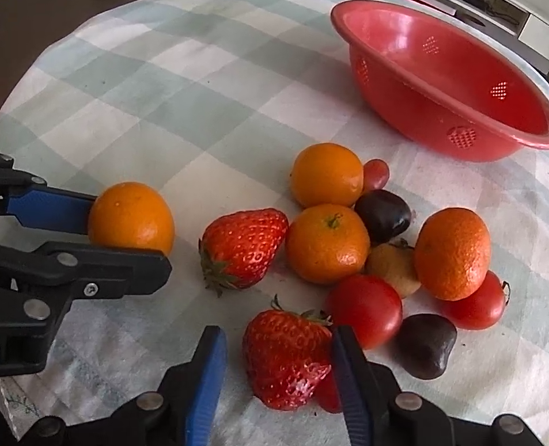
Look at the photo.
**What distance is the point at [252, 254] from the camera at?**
13.8 centimetres.

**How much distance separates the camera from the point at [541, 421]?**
12.8 centimetres.

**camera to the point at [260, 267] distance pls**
14.1 centimetres.

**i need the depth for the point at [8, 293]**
6.5 centimetres.

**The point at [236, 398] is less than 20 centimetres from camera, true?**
Yes.

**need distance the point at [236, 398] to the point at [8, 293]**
9.4 centimetres.

